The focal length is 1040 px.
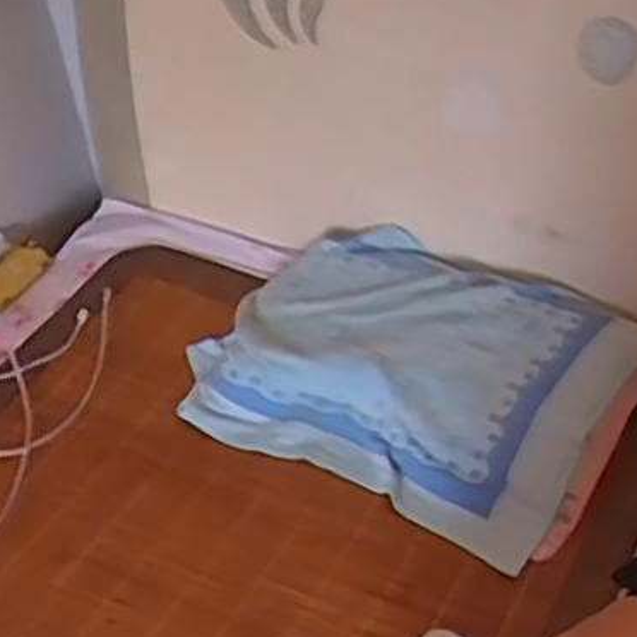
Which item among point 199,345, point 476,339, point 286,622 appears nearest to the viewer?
point 286,622

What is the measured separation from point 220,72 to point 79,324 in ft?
1.315

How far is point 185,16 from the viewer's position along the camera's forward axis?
4.788 ft

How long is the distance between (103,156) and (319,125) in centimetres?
38.6

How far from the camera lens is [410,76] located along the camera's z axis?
134.2 cm

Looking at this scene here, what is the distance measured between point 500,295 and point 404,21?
0.360 m

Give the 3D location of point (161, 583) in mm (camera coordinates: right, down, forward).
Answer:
(-172, 293, 1154)

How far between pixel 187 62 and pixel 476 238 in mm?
484

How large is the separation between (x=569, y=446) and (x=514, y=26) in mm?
503

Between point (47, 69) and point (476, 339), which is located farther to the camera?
point (47, 69)

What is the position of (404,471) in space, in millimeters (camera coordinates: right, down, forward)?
(103, 182, 1217)

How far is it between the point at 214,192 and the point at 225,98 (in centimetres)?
14.6

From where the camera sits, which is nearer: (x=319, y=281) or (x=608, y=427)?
(x=608, y=427)

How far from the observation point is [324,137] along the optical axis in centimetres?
143.9

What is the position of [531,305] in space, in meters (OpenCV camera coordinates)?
(0.270, -0.016, 1.298)

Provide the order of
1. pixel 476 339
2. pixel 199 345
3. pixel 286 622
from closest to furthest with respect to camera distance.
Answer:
pixel 286 622, pixel 476 339, pixel 199 345

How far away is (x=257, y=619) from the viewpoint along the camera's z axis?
1.105m

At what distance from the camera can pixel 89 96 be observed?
159.6cm

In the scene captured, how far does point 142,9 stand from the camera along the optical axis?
147.6 centimetres

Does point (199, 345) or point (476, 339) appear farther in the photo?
point (199, 345)

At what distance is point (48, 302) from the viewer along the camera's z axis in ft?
4.967

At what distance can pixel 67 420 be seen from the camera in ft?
4.407

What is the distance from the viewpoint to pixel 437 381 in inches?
48.80
